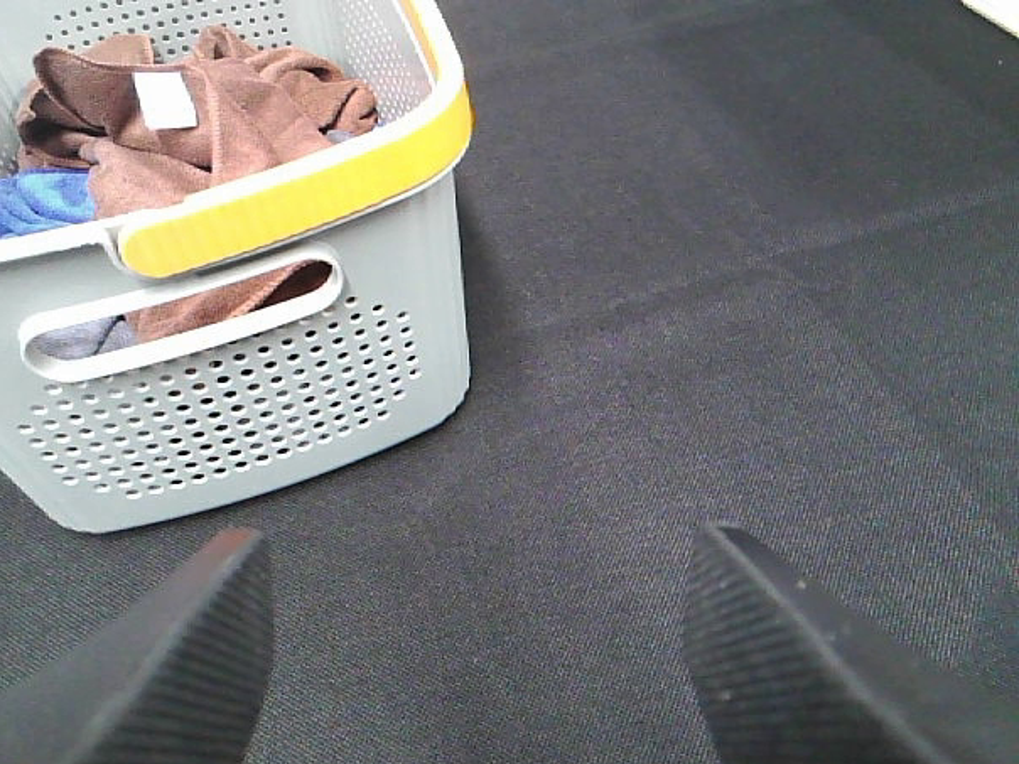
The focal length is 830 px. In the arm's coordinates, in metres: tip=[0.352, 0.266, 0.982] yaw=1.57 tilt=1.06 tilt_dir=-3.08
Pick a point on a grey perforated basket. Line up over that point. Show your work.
Grey perforated basket: at (262, 407)
Going straight down, the gripper lands: below the image
Error right in the image: about -0.109 m
Error up in the image: about 0.172 m
Image right, in the arm's axes = (cos(yaw), sin(yaw)) = (cos(1.57), sin(1.57)) = (0.001, 1.000)
Image up, in the arm's axes = (-sin(yaw), cos(yaw)) = (-1.000, 0.001)
Move = error right * image right + error up * image up = -0.109 * (0.001, 1.000) + 0.172 * (-1.000, 0.001) = (-0.172, -0.109) m
Goal = tip + move = (0.352, 0.266) + (-0.172, -0.109) = (0.180, 0.157) m
Distance to move = sqrt((-0.172)^2 + (-0.109)^2) = 0.204 m
Lined up before moving (within 0.02 m)? 0.204 >= 0.02, so no
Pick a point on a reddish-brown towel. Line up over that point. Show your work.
Reddish-brown towel: at (194, 105)
Going straight down, the gripper lands: below the image
Error right in the image: about -0.169 m
Error up in the image: about 0.361 m
Image right, in the arm's axes = (cos(yaw), sin(yaw)) = (cos(1.57), sin(1.57)) = (0.001, 1.000)
Image up, in the arm's axes = (-sin(yaw), cos(yaw)) = (-1.000, 0.001)
Move = error right * image right + error up * image up = -0.169 * (0.001, 1.000) + 0.361 * (-1.000, 0.001) = (-0.361, -0.169) m
Goal = tip + move = (0.352, 0.266) + (-0.361, -0.169) = (-0.009, 0.097) m
Distance to move = sqrt((-0.361)^2 + (-0.169)^2) = 0.399 m
Lined up before moving (within 0.02 m)? 0.399 >= 0.02, so no
